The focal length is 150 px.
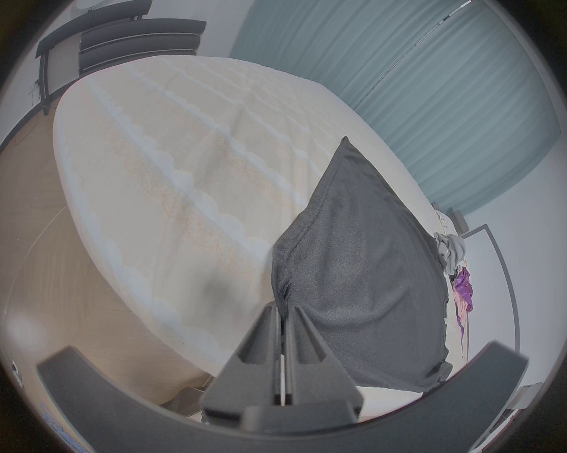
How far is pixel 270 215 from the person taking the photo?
13.6cm

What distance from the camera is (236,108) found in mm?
183

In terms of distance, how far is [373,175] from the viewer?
307mm

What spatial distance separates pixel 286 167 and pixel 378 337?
225 mm

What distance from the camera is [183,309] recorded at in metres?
0.078

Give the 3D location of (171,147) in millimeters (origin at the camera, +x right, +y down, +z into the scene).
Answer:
(-101, -71, 111)

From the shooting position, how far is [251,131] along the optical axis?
174 millimetres

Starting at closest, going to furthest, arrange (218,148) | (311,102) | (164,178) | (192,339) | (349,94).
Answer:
(192,339) < (164,178) < (218,148) < (311,102) < (349,94)

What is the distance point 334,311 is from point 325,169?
189 millimetres

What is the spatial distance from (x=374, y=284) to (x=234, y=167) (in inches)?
7.90

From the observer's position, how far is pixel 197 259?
93 mm

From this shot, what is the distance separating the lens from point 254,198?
136 millimetres

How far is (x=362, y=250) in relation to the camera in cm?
17.4

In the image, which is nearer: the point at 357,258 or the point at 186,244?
the point at 186,244

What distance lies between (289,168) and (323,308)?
153 millimetres

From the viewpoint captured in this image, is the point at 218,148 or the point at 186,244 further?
the point at 218,148

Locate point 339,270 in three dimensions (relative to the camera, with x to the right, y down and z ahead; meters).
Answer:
(0.057, 0.044, 0.143)

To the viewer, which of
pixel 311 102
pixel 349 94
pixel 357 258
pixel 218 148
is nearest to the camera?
pixel 218 148

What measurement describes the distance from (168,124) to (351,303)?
25.9 centimetres

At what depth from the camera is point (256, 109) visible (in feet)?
0.680

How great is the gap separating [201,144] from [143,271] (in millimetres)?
122

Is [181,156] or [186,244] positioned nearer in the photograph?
[186,244]

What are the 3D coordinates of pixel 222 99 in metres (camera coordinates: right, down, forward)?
(-0.090, -0.190, 0.180)
